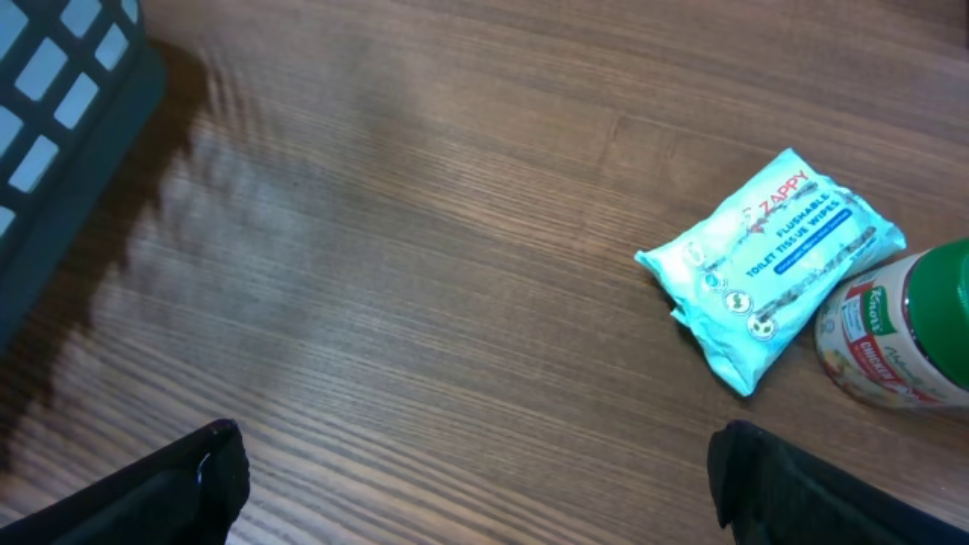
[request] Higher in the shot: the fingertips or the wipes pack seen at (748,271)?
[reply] the wipes pack seen at (748,271)
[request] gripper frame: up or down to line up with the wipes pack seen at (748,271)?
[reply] down
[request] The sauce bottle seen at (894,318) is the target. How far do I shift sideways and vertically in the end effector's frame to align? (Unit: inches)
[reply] right 6.8 in and down 1.4 in
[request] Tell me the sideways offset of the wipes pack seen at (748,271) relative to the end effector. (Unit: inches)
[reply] right 5.2 in
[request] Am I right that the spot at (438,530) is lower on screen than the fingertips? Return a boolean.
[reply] true
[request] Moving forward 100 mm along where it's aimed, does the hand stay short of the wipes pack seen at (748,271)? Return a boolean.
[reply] true
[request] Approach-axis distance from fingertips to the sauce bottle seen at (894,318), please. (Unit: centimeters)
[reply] around 10.6 cm
